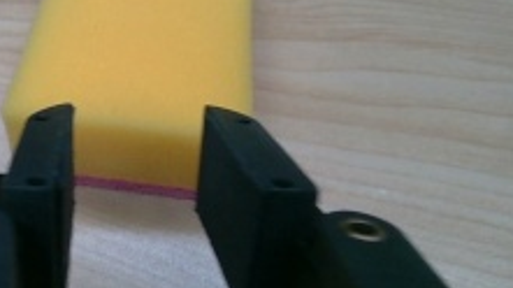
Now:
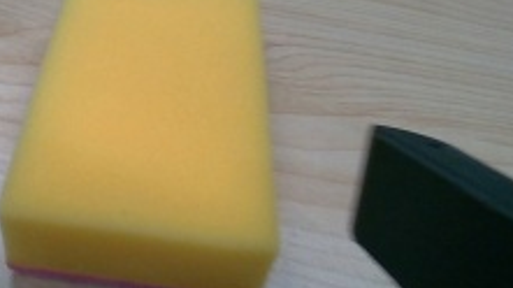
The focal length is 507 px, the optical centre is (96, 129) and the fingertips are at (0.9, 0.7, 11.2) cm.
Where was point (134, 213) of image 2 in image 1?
[121, 110]
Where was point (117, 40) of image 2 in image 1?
out of view
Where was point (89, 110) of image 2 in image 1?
[84, 28]
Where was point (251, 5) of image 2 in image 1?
out of view
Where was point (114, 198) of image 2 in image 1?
[104, 99]
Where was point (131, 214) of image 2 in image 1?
[118, 112]
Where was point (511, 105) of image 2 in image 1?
[500, 28]
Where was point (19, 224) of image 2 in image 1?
[18, 123]
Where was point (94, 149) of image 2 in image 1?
[87, 60]
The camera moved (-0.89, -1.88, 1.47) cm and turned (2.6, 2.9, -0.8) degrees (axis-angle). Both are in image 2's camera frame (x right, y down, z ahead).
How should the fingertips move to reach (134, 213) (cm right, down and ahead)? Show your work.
Match in image 1: (121, 110)
Lens distortion: small
Without the rotation = (121, 110) rotated by (-2.6, -2.9, 0.8) degrees = (95, 133)
Shift in y = 133 - 213 = -80 px
Pixels from centre = 133 - 129 = 4 px
Depth = (focal length * move down - pixels from centre * move ahead) / shift = (507 * (-1.88) - 4 * 1.47) / (-80) = (-953.16 - 5.88) / (-80) = -959.04 / (-80) = 12.0 cm
Right of the camera = (x - centre x) * depth / focal length = (134 - 96) * 12.0 / 507 = 0.9 cm
Down from the camera = (y - centre y) * depth / focal length = (213 - 129) * 12.0 / 507 = 2.0 cm
From the fingertips = (right, down, depth) - fingertips = (0.9, 2.0, 12.0) - (0.9, 0.7, 11.2) = (0.0, 1.3, 0.8) cm
Between the fingers? maybe
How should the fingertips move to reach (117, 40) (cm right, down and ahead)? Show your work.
Match in image 1: out of view, so can't triangulate
Depth by eye ≈ 16.1 cm
Right of the camera = (x - centre x) * depth / focal length = (117 - 96) * 16.1 / 507 = 0.7 cm
Down from the camera = (y - centre y) * depth / focal length = (40 - 129) * 16.1 / 507 = -2.8 cm
From the fingertips = (right, down, depth) - fingertips = (0.7, -2.8, 16.1) - (0.9, 0.7, 11.2) = (-0.2, -3.5, 4.9) cm
Between the fingers? no
